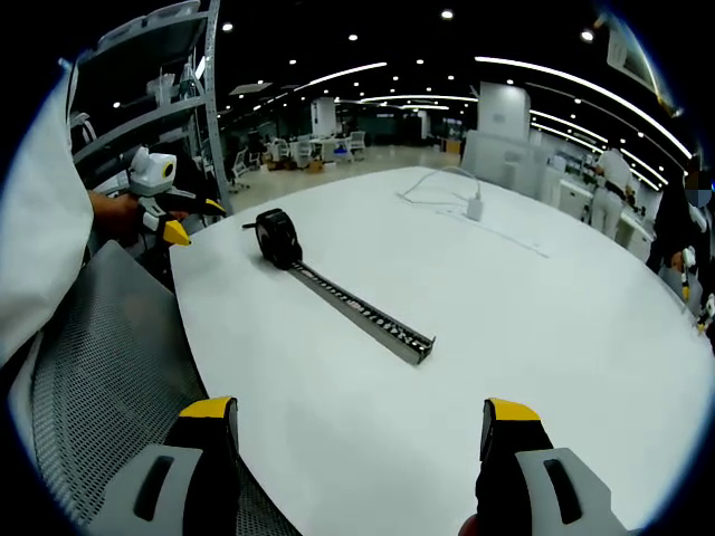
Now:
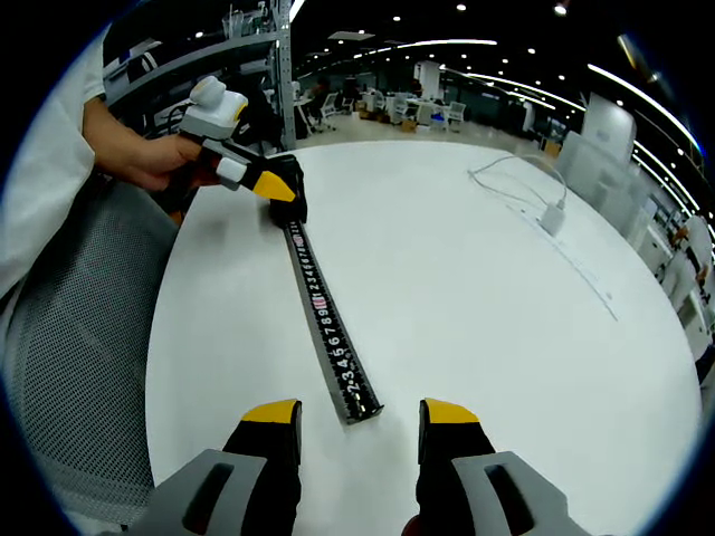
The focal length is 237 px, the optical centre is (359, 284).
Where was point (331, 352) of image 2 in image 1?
[383, 330]
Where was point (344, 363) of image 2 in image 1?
[395, 333]
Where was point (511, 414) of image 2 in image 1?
[506, 329]
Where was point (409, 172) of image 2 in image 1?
[354, 207]
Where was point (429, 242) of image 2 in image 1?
[398, 252]
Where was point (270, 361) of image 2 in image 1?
[341, 356]
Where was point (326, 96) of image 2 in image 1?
[236, 155]
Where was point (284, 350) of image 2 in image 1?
[346, 345]
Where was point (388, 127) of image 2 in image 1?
[297, 173]
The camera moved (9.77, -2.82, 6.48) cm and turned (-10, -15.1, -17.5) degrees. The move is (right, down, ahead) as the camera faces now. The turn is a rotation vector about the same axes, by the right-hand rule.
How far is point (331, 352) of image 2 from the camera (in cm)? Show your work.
Same point in image 1: (383, 330)
Lens distortion: small
With the camera's turn undone = (383, 330) rotated by (10, 15.1, 17.5) degrees = (438, 305)
Disparity in x = 438 - 331 = 107 px
Pixels from centre = 438 - 359 = 79 px
Depth = (focal length × move right - pixels from centre × move ahead) / disparity = (237 × 9.77 - 79 × 6.48) / 107 = (2315.49 - 511.92) / 107 = 1803.57 / 107 = 16.9 cm
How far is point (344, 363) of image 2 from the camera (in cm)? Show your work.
Same point in image 1: (395, 333)
Lens distortion: small
With the camera's turn undone = (395, 333) rotated by (10, 15.1, 17.5) degrees = (449, 312)
Disparity in x = 449 - 344 = 105 px
Pixels from centre = 449 - 359 = 90 px
Depth = (focal length × move right - pixels from centre × move ahead) / disparity = (237 × 9.77 - 90 × 6.48) / 105 = (2315.49 - 583.2) / 105 = 1732.29 / 105 = 16.5 cm
